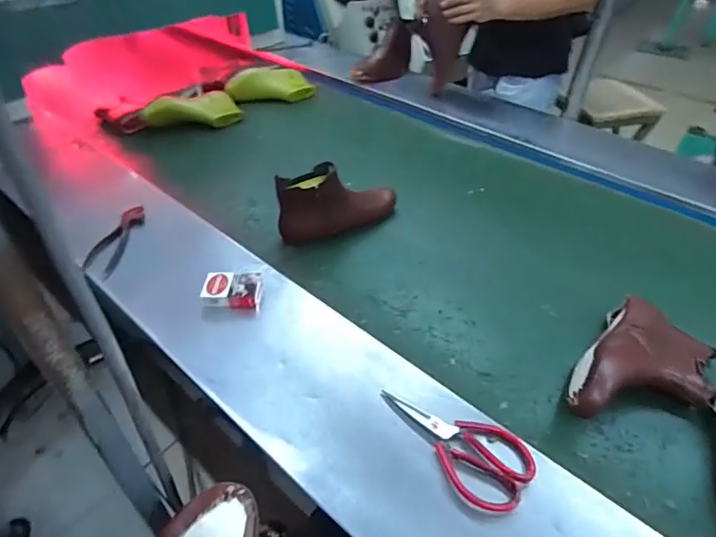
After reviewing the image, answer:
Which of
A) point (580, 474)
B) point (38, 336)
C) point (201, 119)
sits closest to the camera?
point (38, 336)

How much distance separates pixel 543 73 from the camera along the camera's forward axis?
1.470 m

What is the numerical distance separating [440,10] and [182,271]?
0.989 m

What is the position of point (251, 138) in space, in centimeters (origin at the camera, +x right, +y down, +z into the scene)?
(-28.9, -35.2, 124.9)

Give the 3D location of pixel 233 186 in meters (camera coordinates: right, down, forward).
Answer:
(-0.282, -0.186, 1.046)

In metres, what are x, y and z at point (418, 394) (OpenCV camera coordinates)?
(0.083, 0.172, 0.638)

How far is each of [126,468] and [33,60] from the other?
1250 mm

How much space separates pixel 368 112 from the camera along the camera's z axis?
1.383m

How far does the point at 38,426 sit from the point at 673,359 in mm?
1612

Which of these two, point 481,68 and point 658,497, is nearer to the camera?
point 658,497

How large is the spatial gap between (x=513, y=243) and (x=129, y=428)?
0.744 m

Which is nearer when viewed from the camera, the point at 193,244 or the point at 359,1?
the point at 193,244

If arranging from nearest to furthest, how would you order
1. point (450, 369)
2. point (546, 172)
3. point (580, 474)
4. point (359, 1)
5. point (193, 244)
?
point (580, 474), point (450, 369), point (193, 244), point (546, 172), point (359, 1)

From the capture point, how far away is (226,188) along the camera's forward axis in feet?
3.408

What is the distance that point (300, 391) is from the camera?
65.1 centimetres

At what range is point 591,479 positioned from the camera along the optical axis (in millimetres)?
583

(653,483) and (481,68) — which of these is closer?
(653,483)

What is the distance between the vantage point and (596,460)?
1.985ft

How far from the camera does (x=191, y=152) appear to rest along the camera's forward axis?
118.5 centimetres

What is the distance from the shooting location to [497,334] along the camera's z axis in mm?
761

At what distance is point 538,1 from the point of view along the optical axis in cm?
122.6

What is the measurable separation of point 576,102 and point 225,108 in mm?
980

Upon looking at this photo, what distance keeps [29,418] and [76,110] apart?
35.80 inches
